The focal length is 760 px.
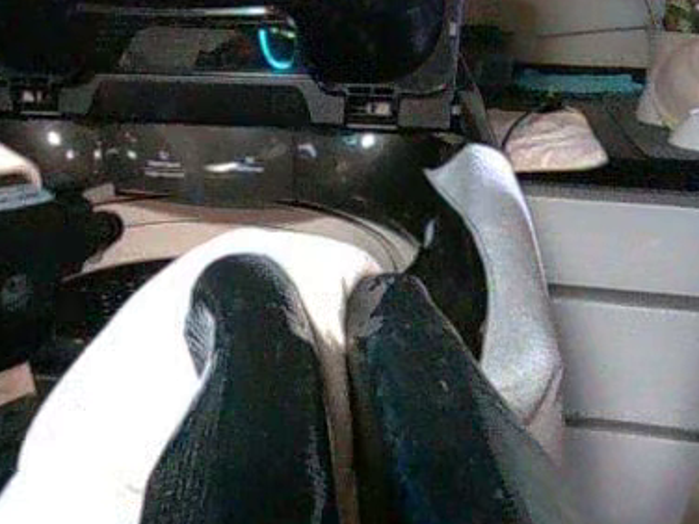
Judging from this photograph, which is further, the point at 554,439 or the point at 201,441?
the point at 554,439

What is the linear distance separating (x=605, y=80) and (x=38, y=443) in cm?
121.4

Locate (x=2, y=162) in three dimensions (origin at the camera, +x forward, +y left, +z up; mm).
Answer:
(152, 74, 21)

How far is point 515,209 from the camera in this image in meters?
0.52

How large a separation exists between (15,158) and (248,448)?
0.12m

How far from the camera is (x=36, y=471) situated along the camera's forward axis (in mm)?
113

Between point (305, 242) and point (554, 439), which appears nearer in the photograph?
point (305, 242)

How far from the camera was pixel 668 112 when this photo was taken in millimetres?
1071

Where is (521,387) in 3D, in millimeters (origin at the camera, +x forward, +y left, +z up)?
(387, -84, -62)

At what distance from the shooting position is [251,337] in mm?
77

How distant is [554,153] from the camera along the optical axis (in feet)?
3.10

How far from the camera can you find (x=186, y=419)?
6.9 centimetres

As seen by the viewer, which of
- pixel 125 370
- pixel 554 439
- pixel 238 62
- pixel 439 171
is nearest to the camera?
pixel 125 370

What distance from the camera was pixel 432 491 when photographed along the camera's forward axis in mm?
62

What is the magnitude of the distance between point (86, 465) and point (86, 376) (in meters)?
0.01

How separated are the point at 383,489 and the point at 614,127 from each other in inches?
43.20

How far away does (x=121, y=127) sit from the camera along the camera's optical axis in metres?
0.74

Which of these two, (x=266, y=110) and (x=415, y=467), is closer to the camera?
(x=415, y=467)

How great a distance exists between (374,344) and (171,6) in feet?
2.12

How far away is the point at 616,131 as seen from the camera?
1.07 meters

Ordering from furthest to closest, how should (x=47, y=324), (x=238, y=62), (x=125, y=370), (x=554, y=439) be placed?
(x=238, y=62), (x=554, y=439), (x=47, y=324), (x=125, y=370)

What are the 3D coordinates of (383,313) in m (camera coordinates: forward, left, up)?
(0.089, -0.004, -0.006)
